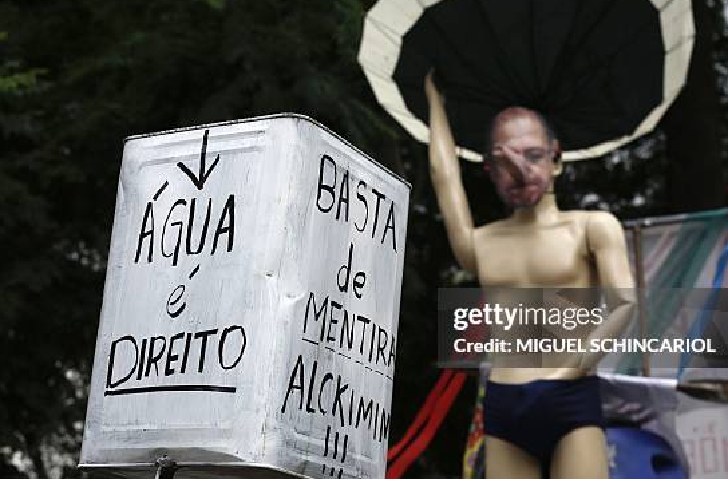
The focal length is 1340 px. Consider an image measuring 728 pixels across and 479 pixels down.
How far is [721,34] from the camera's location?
10709 millimetres

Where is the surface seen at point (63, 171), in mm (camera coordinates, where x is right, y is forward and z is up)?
(-1838, 8218, 413)

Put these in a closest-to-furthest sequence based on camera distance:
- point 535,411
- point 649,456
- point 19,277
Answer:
point 535,411, point 649,456, point 19,277

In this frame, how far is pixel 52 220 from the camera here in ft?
28.6

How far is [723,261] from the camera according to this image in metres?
7.38

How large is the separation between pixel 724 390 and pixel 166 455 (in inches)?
176

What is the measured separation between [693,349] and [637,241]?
3.20 feet

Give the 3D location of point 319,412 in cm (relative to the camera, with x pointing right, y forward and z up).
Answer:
(-10, 294, -38)

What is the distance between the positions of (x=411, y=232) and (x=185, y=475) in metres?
6.69

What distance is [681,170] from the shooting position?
9023mm

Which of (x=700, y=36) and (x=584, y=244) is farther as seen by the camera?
(x=700, y=36)

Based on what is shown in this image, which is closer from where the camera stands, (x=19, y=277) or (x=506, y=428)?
(x=506, y=428)

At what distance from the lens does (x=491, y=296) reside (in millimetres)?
5473

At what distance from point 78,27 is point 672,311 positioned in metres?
4.37

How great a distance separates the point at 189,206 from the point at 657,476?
12.0ft

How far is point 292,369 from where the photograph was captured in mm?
2842

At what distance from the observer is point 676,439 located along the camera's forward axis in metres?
6.45

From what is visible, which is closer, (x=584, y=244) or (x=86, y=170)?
(x=584, y=244)

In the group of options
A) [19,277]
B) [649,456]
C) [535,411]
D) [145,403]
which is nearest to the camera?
[145,403]

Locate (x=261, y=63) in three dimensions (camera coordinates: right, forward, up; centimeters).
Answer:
(-59, 769, 101)

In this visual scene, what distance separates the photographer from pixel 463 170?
10015mm

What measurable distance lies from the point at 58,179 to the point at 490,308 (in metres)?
4.13

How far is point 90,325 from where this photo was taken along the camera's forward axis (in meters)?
8.53
